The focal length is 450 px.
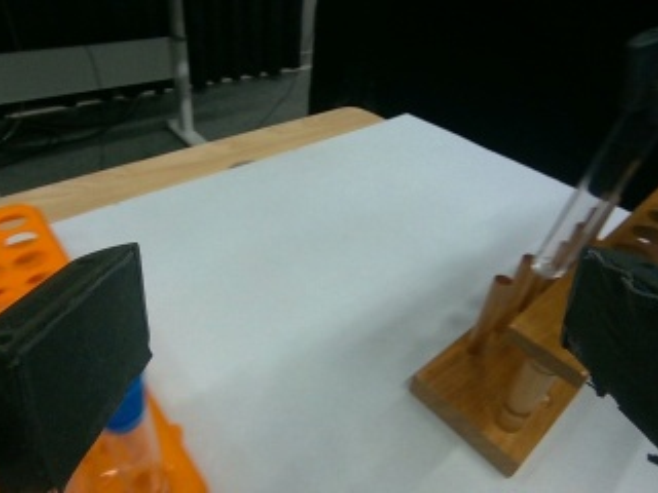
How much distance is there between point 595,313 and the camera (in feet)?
0.266

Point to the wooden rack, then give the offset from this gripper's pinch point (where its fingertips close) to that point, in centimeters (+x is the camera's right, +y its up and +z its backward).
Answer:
[535, 350], offset (8.2, -3.6, -7.7)

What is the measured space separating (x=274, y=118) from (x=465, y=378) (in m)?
1.980

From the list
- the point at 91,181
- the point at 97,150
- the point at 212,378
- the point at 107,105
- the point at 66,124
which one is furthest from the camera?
the point at 107,105

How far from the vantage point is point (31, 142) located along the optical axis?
168.1 cm

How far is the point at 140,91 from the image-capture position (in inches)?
82.02

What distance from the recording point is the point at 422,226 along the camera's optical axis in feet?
1.322

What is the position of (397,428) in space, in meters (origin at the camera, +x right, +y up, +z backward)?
(0.037, -0.099, -0.244)

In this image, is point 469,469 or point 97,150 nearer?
point 469,469

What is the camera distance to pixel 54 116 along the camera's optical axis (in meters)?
1.874

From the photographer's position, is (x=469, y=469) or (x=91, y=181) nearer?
(x=469, y=469)

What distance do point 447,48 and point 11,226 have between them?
1044mm

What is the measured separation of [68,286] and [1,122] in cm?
215.4

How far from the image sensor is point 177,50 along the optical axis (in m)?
1.599

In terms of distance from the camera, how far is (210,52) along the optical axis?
2.186m

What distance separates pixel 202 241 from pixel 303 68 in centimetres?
255.3

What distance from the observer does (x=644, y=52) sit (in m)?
0.153

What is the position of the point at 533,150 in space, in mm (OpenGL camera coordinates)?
(431, 202, -956)
